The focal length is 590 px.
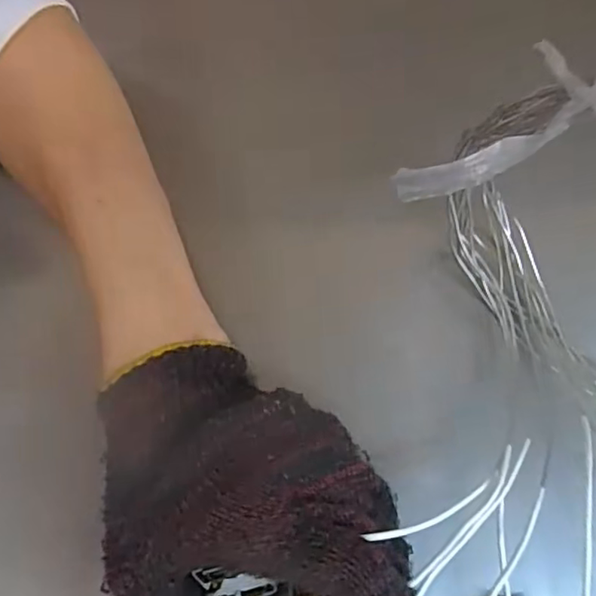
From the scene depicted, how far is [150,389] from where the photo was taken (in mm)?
254

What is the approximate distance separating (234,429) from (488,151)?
5.54 inches

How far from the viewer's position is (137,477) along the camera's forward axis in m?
0.24

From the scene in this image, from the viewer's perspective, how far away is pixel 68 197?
0.932 ft

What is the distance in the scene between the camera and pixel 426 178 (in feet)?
0.75

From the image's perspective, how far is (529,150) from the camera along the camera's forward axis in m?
0.21

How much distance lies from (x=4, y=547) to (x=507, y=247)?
0.46 metres

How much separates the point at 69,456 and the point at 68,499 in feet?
0.12

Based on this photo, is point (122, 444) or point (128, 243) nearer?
point (122, 444)

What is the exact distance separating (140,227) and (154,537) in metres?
0.14

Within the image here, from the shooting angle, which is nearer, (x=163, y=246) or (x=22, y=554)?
(x=163, y=246)

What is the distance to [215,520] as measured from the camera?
0.21m

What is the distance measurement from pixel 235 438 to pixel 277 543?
0.145 feet

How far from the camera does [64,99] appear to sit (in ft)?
0.99

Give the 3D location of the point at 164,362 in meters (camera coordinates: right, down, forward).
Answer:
(-0.057, 0.028, 0.259)

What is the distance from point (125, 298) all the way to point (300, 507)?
0.421 ft

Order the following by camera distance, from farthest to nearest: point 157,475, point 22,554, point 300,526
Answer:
point 22,554 > point 157,475 > point 300,526

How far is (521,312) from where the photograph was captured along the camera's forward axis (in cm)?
31.6

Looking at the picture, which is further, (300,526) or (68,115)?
(68,115)

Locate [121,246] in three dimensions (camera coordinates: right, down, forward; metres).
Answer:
(-0.081, -0.024, 0.281)

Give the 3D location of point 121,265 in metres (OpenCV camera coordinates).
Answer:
(-0.081, -0.014, 0.280)

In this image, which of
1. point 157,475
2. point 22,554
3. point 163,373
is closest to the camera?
point 157,475

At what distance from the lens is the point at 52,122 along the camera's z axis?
294mm
